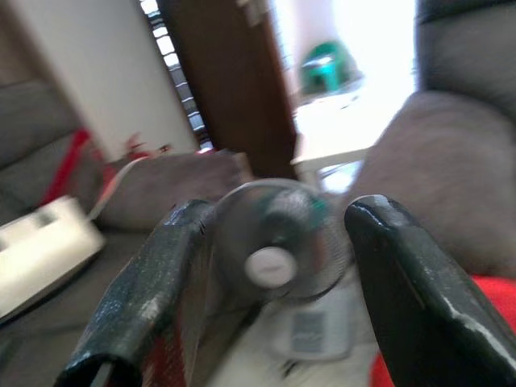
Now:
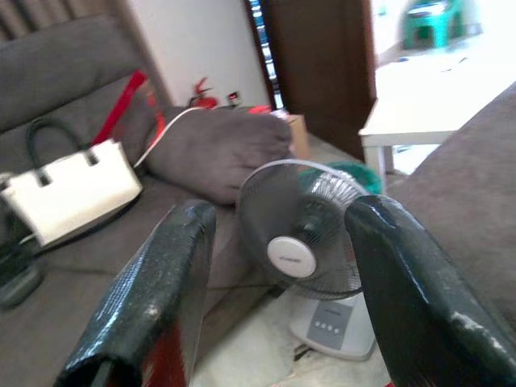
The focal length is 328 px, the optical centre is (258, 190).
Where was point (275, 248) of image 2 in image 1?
[254, 262]
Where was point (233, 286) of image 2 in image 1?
[214, 316]
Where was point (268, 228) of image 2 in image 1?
[244, 246]
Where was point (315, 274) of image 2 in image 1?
[295, 278]
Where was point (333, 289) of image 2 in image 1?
[310, 290]
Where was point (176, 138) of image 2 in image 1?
[131, 187]
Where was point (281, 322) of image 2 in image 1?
[260, 348]
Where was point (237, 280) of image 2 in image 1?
[217, 310]
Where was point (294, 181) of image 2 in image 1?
[261, 201]
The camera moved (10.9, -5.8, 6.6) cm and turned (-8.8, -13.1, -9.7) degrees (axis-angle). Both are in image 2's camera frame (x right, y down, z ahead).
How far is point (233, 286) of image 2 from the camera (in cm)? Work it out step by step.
Match in image 1: (214, 316)
Lens distortion: small
With the camera's turn undone = (214, 316) rotated by (8.8, 13.1, 9.7) degrees = (274, 258)
Disparity in x = 274 - 233 = 41 px
Pixels from centre = 274 - 258 = 16 px
Depth = (focal length * move right - pixels from centre * move ahead) / disparity = (328 * 10.9 - 16 * 6.6) / 41 = (3575.2 - 105.6) / 41 = 3469.6 / 41 = 84.6 cm
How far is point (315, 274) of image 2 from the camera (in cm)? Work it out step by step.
Match in image 1: (295, 278)
Lens distortion: small
With the camera's turn undone = (295, 278) rotated by (8.8, 13.1, 9.7) degrees = (360, 240)
Disparity in x = 360 - 315 = 45 px
Pixels from centre = 360 - 258 = 102 px
Depth = (focal length * move right - pixels from centre * move ahead) / disparity = (328 * 10.9 - 102 * 6.6) / 45 = (3575.2 - 673.2) / 45 = 2902 / 45 = 64.5 cm
